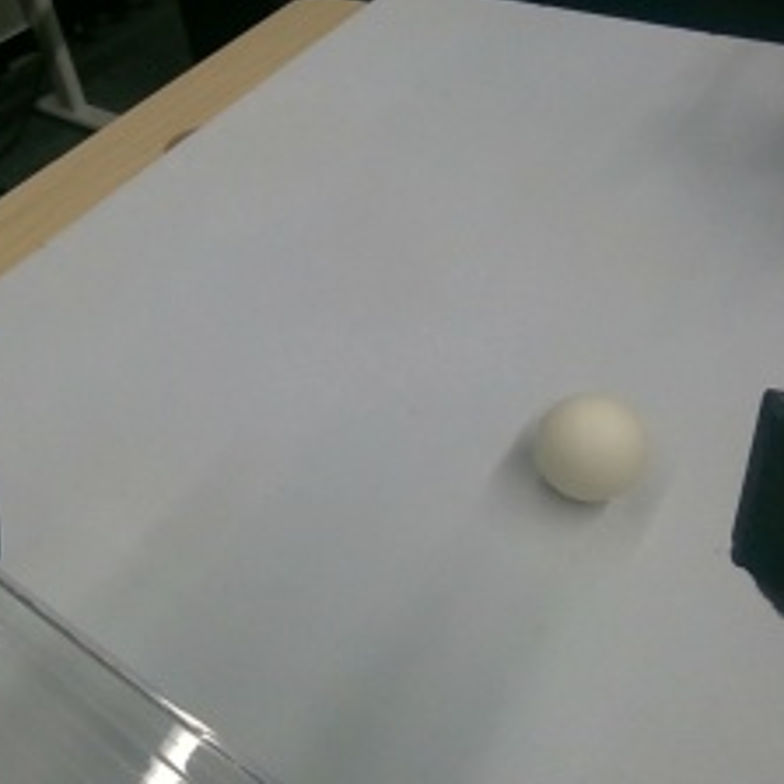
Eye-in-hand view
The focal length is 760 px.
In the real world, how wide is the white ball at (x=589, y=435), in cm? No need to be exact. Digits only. 4
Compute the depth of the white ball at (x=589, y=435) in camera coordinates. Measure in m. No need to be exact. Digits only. 0.27
